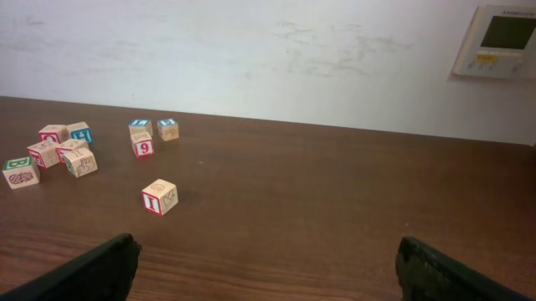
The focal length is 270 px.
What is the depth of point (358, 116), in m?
0.605
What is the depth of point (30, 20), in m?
0.560
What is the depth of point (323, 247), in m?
0.314
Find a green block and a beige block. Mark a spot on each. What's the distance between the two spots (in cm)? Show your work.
Green block: at (15, 163), depth ~ 36.7 cm
Beige block: at (159, 193), depth ~ 33.1 cm
Gap across the image ~ 21.4 cm
Depth gap = 36.7 - 33.1 = 3.6 cm
Straight-line distance = sqrt(gap across the image**2 + depth gap**2) = sqrt(21.4**2 + 3.6**2) = 21.7 cm
